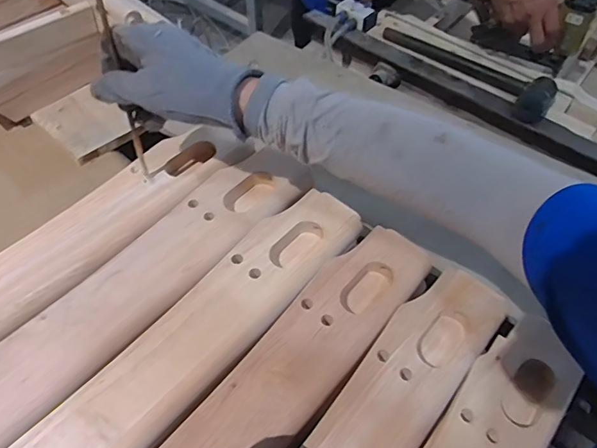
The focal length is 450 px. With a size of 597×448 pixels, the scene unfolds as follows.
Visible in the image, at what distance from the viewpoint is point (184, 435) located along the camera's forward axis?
313 millimetres

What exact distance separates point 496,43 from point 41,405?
0.90m

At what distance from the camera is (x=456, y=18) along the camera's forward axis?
1.07 metres

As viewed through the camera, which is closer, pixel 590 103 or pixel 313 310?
pixel 313 310

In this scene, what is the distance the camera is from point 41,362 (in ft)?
1.11

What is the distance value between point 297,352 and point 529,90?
0.65m

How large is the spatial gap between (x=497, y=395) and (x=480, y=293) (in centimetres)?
8.7

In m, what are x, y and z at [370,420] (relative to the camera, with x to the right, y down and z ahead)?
(0.052, 0.141, 0.315)

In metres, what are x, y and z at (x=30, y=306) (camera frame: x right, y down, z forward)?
(-0.214, 0.067, 0.370)

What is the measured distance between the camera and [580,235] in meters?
0.25

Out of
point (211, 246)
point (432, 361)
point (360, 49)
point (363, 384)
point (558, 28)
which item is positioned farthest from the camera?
point (360, 49)

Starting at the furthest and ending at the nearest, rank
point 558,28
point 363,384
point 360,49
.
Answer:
point 360,49
point 558,28
point 363,384

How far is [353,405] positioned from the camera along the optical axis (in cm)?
32.1

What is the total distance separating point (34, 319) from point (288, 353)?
201 millimetres

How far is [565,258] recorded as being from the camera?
25.2cm

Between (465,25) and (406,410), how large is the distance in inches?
39.05

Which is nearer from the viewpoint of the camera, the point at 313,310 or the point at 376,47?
the point at 313,310

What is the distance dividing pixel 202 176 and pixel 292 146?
6.00 inches

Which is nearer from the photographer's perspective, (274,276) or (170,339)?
(170,339)

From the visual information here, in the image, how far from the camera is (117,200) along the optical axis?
43.5 cm

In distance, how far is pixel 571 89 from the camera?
31.29 inches

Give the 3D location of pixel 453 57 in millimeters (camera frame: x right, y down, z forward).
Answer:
(282, -301, 814)

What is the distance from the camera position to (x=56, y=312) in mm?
366
